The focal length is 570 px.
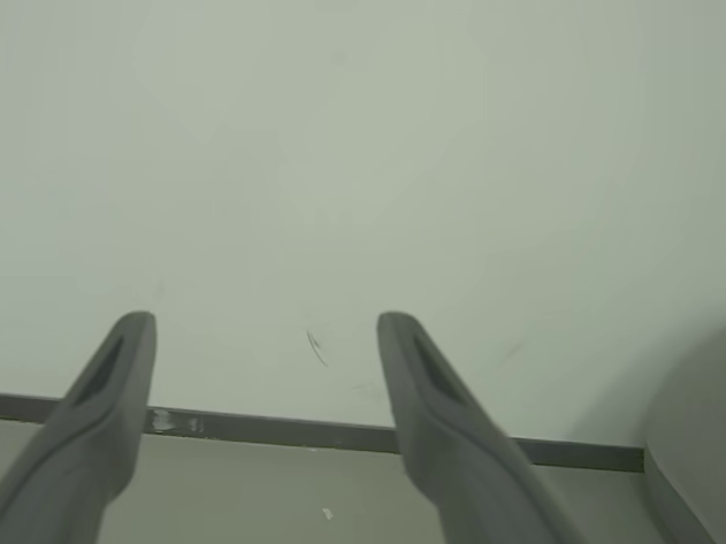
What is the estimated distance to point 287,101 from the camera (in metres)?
0.544

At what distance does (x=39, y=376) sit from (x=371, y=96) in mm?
546

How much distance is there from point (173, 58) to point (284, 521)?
1.708 ft

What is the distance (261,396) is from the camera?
0.733m

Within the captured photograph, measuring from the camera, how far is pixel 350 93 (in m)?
0.548

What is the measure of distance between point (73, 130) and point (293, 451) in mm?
483

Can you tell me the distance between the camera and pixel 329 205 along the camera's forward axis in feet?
1.988

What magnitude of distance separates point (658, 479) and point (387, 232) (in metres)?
0.457

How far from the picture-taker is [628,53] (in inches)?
21.98

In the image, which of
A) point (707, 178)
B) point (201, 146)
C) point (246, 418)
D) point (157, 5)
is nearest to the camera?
point (157, 5)

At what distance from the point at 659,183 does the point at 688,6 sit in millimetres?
177

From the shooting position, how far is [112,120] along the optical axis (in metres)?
0.531

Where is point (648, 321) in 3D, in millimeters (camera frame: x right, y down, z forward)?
(341, 59, 726)

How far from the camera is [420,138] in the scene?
57.8 cm

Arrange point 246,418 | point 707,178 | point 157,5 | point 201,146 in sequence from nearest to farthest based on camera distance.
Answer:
point 157,5 < point 201,146 < point 707,178 < point 246,418

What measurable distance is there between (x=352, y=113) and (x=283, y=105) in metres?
0.069

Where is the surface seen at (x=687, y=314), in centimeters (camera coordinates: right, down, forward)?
(38.7, 5.0, 72.6)

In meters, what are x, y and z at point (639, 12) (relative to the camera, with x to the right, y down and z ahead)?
(0.255, -0.241, 0.540)

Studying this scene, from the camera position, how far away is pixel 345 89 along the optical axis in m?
0.545

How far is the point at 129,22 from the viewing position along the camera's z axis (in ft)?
1.598

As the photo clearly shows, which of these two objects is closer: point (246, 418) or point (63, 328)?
point (63, 328)

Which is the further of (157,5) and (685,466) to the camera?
(685,466)

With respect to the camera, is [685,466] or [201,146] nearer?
[201,146]
